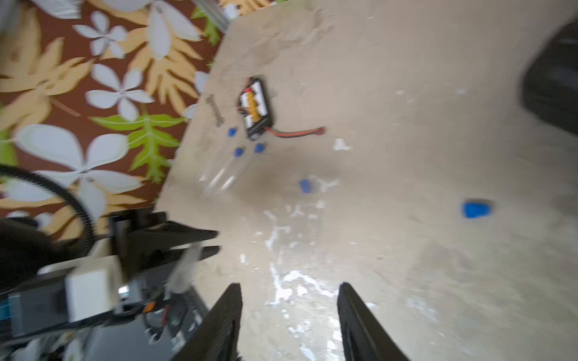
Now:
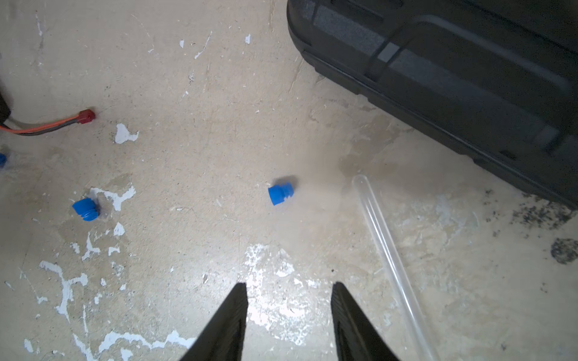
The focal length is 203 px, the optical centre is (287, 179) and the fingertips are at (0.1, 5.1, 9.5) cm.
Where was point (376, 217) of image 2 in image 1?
out of view
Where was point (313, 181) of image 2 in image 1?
[515, 209]
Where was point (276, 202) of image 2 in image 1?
[466, 217]
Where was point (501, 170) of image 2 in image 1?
out of view
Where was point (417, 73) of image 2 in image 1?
out of view
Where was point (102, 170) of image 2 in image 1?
[319, 165]
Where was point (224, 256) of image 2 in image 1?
[402, 246]
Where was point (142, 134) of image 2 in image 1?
[354, 147]
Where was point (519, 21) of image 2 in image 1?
out of view
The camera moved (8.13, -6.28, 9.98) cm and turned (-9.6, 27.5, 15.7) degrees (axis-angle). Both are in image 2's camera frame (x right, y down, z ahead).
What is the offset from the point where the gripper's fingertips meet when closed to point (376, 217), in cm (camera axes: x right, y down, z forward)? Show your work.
Match in image 1: out of view, so can't triangulate
Depth by eye ≈ 17.5 cm
Right of the camera ≈ 7.7 cm
Down from the camera ≈ 3.0 cm
Offset = (right, down, depth) - fingertips = (7.7, 3.0, 17.5) - (0.1, 5.1, 9.5) = (7.6, -2.1, 8.0) cm
Would the fingertips close on that exact spot? no
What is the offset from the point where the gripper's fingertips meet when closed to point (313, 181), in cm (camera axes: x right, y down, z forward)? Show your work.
Match in image 1: (515, 209)
Lens distortion: small
Without the rotation = (515, 209) rotated by (9.6, -27.5, -15.7) degrees = (362, 137)
Shift in x = 362 - 313 = 49 px
Pixels from centre = 362 - 287 = 75 px
Depth = (focal length · move right - pixels from centre · move ahead) / shift = (203 · 8.13 - 75 · 9.98) / 49 = (1650.39 - 748.5) / 49 = 901.89 / 49 = 18.4 cm
Right of the camera = (x - centre x) · depth / focal length = (313 - 287) · 18.4 / 203 = 2.4 cm
Down from the camera = (y - centre y) · depth / focal length = (181 - 179) · 18.4 / 203 = 0.2 cm
Offset = (right, down, depth) - fingertips = (2.4, 0.2, 18.4) - (0.1, 5.1, 9.5) = (2.3, -4.9, 8.9) cm
Would the fingertips close on that exact spot? no
